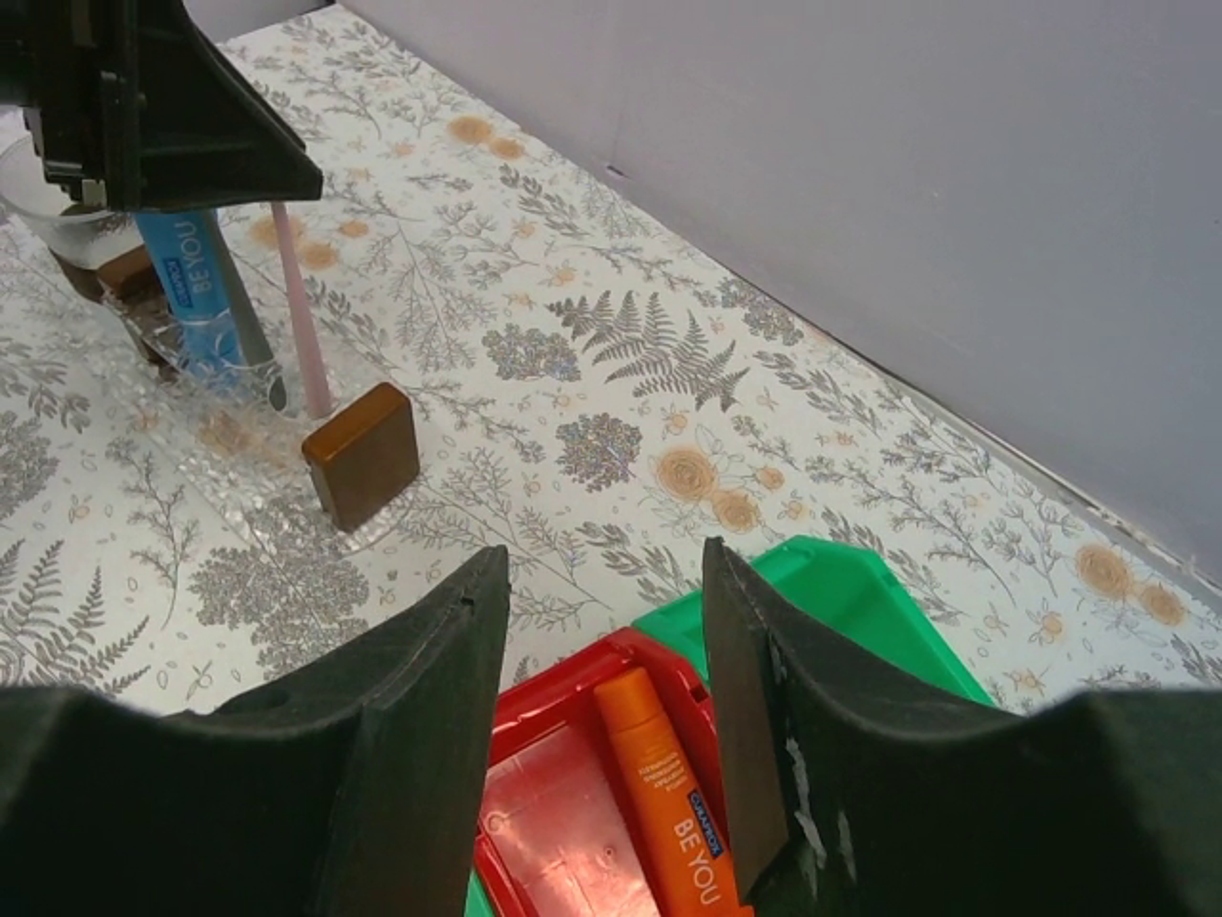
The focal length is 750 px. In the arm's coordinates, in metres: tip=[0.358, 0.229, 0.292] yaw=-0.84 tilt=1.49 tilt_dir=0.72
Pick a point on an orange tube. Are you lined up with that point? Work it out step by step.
Orange tube: pixel (690, 854)
Going straight down, the gripper lands at: (535, 817)
Offset right in the image ~ 0.071 m
Offset up in the image ~ -0.018 m
Image right, in the arm's axes = (cos(yaw), sin(yaw)) = (cos(-0.84), sin(-0.84)) = (0.667, -0.745)
Image up, in the arm's axes = (-sin(yaw), cos(yaw)) = (0.745, 0.667)
Move = offset right * image right + offset up * image up = 0.071 * (0.667, -0.745) + (-0.018) * (0.745, 0.667) = (0.034, -0.065) m
Target = tip + move = (0.358, 0.229) + (0.034, -0.065) = (0.392, 0.164) m
Distance to move = sqrt(0.034**2 + (-0.065)**2) = 0.073 m
Lined up (within 0.02 m)? 0.073 >= 0.02, so no
